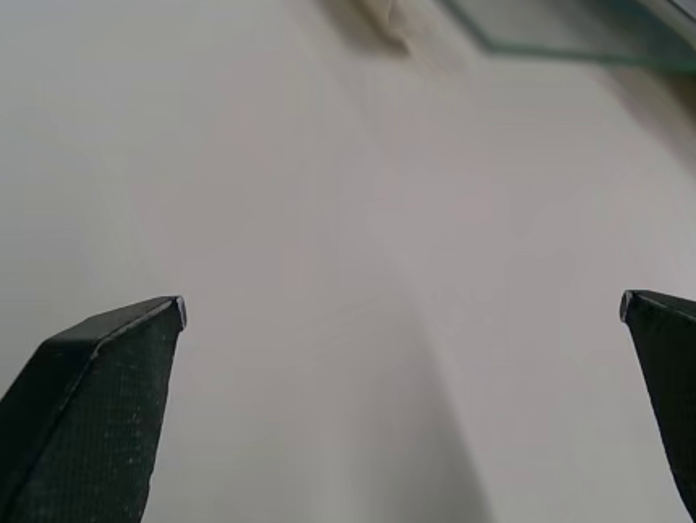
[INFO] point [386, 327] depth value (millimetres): 162
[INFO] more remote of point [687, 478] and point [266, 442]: point [266, 442]
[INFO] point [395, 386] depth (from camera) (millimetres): 151
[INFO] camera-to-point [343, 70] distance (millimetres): 241
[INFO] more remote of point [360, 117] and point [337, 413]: point [360, 117]
